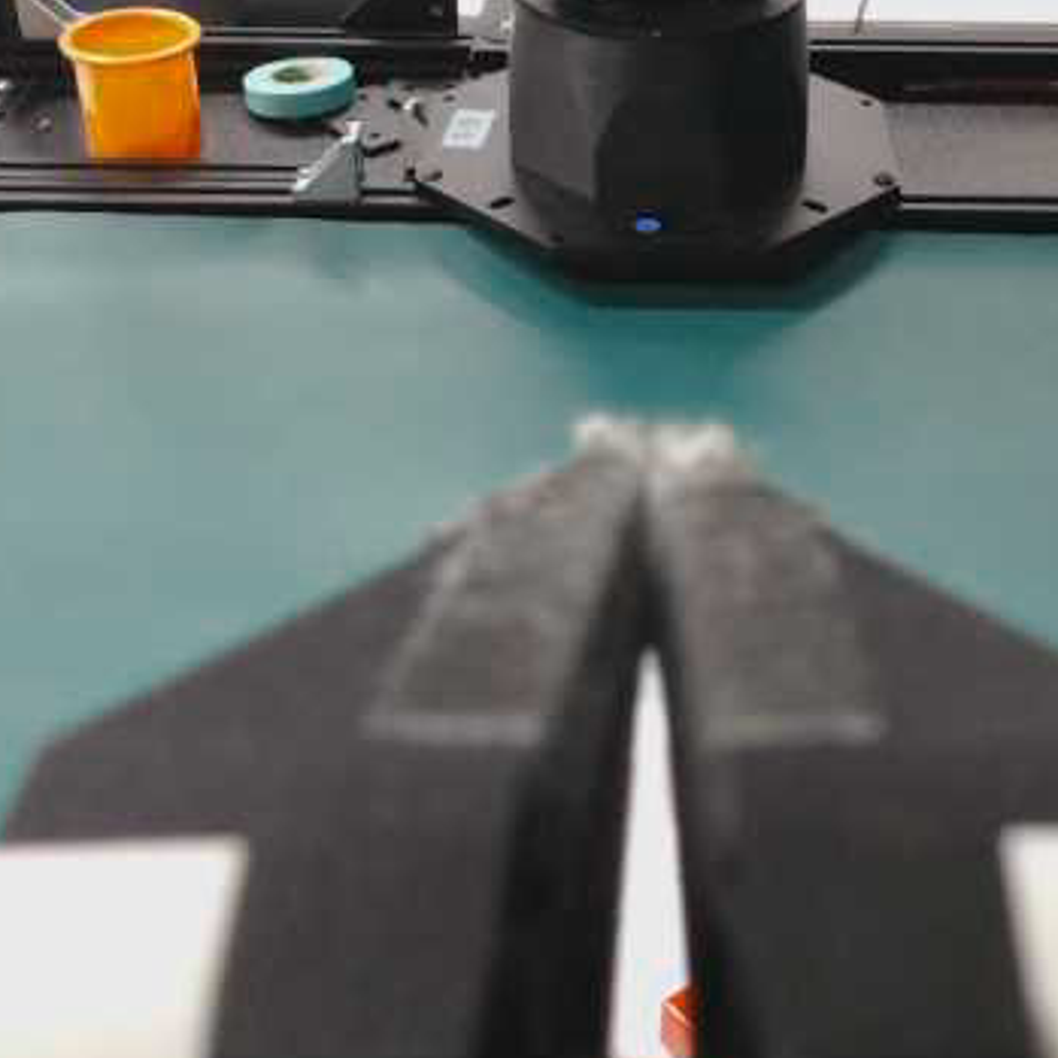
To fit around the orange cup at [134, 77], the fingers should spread 0.051 m.
